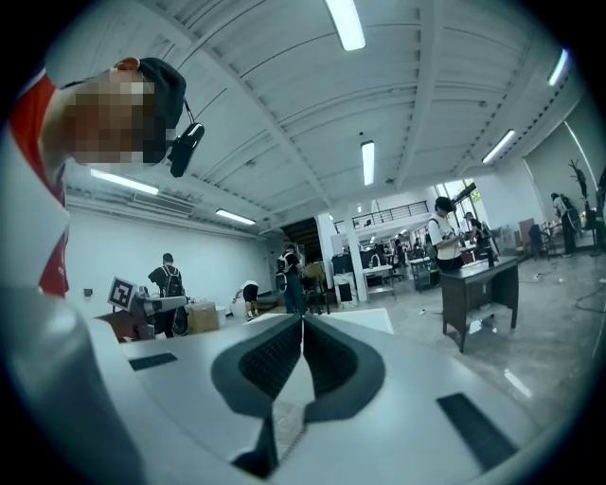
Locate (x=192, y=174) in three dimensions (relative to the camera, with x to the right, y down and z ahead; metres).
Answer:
(-1.966, -1.210, 1.975)

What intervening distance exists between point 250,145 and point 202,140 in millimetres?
683

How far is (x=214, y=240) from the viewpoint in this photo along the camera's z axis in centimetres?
388.0

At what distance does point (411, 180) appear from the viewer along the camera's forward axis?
3.182 meters

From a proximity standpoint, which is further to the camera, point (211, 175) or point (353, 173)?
point (353, 173)

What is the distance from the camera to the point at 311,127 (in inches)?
64.81

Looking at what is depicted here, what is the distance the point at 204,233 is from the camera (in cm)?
359.8

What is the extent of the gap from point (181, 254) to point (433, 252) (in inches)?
194.35

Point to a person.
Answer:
[443,237]

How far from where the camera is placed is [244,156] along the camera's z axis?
194.8cm

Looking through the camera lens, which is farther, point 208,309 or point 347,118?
point 208,309

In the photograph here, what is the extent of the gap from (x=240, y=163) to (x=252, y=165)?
0.648ft

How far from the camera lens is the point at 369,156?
1.901 m

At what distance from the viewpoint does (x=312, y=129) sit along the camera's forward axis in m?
1.688

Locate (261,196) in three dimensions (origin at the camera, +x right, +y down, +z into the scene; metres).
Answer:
(-1.027, -1.125, 3.221)

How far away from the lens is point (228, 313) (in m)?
3.786

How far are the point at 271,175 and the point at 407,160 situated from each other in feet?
8.840

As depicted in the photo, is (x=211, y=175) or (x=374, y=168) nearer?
(x=211, y=175)

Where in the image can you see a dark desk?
(483,283)
